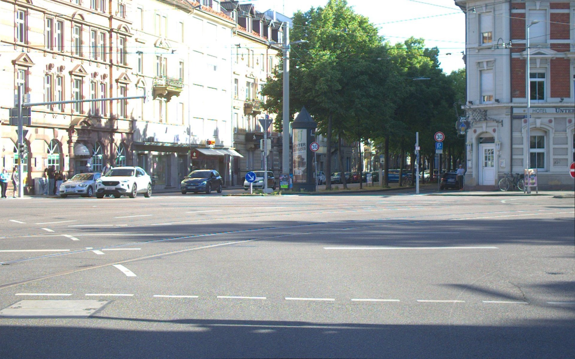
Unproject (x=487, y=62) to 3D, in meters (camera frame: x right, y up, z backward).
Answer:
(11.61, 6.45, -59.03)

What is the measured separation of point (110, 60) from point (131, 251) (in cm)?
5729

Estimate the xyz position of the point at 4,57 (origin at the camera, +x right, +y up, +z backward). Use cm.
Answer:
(-1615, 677, -5891)

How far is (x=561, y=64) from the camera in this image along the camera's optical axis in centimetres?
5754

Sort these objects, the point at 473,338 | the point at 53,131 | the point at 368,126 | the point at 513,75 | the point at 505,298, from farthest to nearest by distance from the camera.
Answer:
1. the point at 368,126
2. the point at 53,131
3. the point at 513,75
4. the point at 505,298
5. the point at 473,338

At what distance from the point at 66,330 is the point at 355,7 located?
63.0 meters

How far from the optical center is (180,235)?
64.1ft

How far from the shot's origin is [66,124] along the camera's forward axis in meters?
65.7

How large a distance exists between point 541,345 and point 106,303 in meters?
4.25

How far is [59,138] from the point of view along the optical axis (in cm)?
6522

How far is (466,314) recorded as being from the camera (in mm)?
10119

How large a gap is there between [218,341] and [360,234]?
12.0 m

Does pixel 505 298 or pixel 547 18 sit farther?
pixel 547 18

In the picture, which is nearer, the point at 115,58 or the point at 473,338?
the point at 473,338

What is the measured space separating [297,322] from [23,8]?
54.8 m

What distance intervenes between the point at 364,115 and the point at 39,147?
23640 mm

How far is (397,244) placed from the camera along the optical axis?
1806 centimetres

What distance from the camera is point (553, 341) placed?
8.69 metres

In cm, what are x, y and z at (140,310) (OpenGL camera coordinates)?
(-140, -129, -988)

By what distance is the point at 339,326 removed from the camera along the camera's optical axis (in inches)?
365

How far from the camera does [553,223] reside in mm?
23146

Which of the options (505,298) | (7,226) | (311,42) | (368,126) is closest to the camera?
(505,298)

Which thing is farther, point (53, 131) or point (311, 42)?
point (311, 42)
